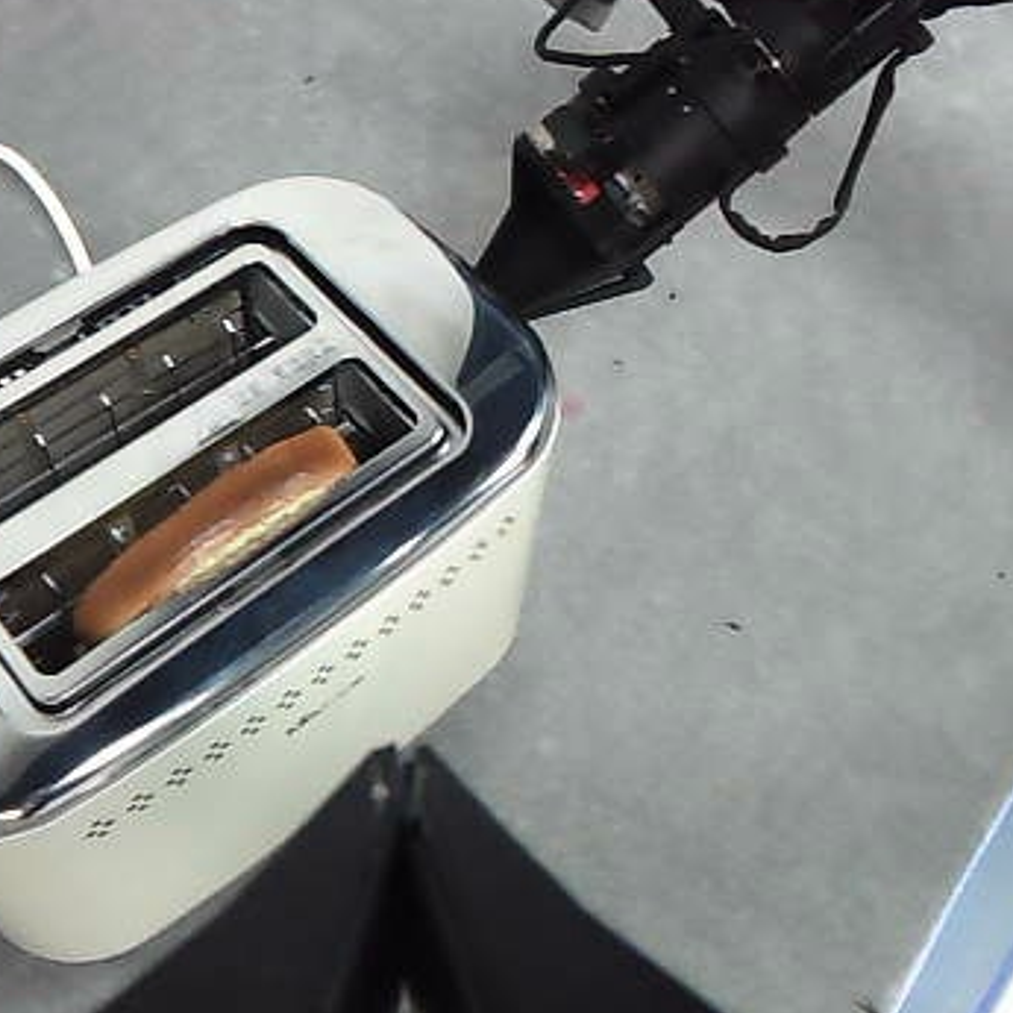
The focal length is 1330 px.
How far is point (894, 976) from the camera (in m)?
0.511
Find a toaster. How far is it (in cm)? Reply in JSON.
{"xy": [89, 785], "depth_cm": 36.3}
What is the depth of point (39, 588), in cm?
39.7
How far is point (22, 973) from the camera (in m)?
0.504
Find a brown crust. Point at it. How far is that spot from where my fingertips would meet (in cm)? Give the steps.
Where the fingertips would meet: at (411, 841), depth: about 12.3 cm
Brown crust: at (256, 497), depth: about 40.1 cm
Forward = object depth - fingertip depth = 40.1 - 12.3 = 27.8 cm
Right of the fingertips: about -4.4 cm
Down from the fingertips: about -3.7 cm
Total distance = sqrt(forward^2 + right^2 + down^2) = sqrt(27.8^2 + (-4.4)^2 + (-3.7)^2) = 28.4 cm
